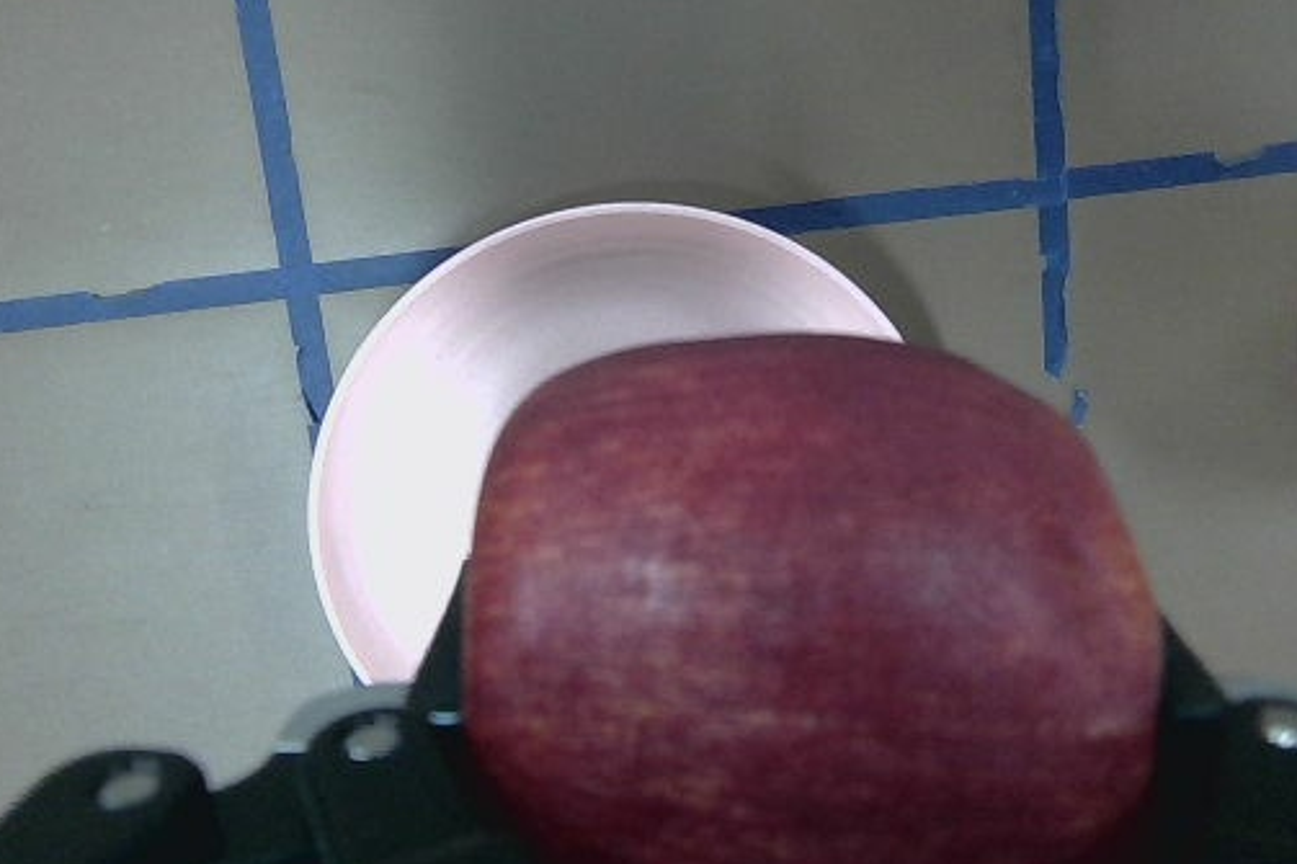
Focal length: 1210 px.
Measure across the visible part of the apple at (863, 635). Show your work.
Physical size ~ 6.9 cm
Edges: (465, 635), (1159, 635)
Apparent size = 1159 - 465 = 694 px
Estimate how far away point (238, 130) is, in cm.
36.7
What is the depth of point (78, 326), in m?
0.375
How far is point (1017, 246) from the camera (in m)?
0.392
